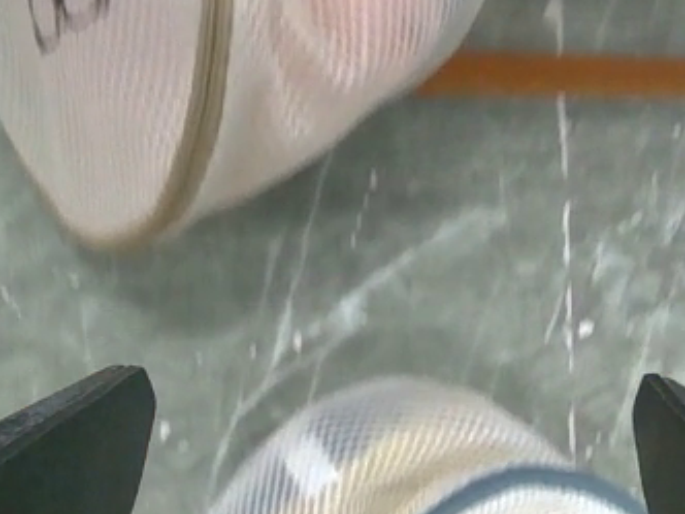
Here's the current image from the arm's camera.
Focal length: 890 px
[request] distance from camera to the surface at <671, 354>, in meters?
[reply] I'd say 0.446 m.
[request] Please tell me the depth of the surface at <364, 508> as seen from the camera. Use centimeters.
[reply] It's roughly 30.7 cm from the lens.
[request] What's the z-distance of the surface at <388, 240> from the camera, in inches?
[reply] It's roughly 16.3 in from the lens.
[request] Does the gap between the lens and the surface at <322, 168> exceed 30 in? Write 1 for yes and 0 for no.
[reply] 0
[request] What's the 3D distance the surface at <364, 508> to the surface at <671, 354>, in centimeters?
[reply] That's roughly 21.6 cm.
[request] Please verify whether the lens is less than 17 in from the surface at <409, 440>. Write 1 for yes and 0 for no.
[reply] 1
